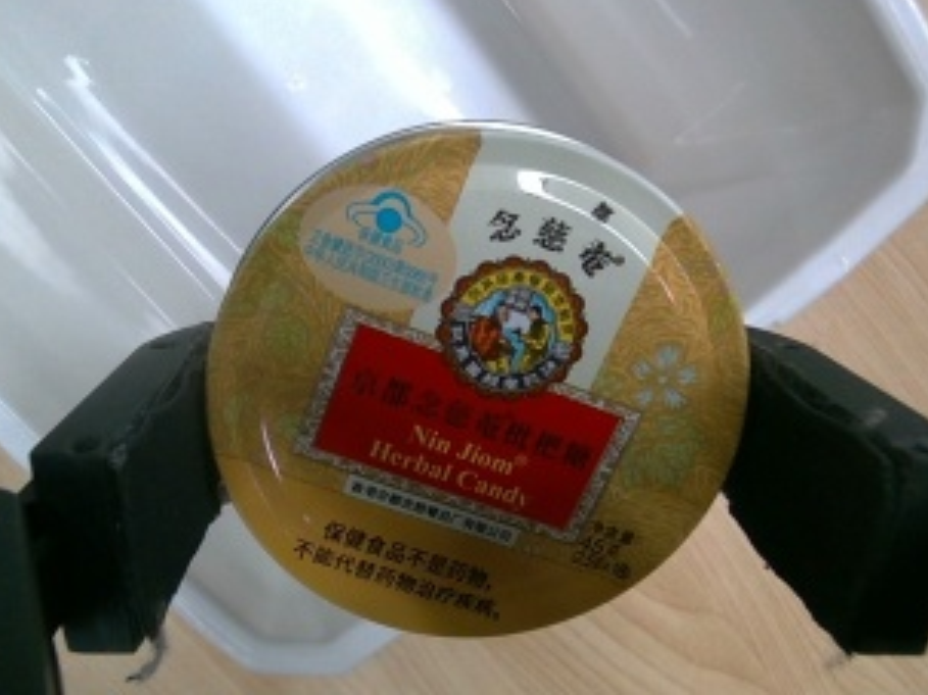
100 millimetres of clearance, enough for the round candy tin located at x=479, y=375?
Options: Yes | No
Yes

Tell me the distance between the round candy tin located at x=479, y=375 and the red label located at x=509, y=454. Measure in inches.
0.4 inches

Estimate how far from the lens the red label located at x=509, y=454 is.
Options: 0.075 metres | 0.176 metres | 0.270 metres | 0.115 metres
0.075 metres

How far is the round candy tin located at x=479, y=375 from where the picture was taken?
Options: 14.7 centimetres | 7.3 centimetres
7.3 centimetres

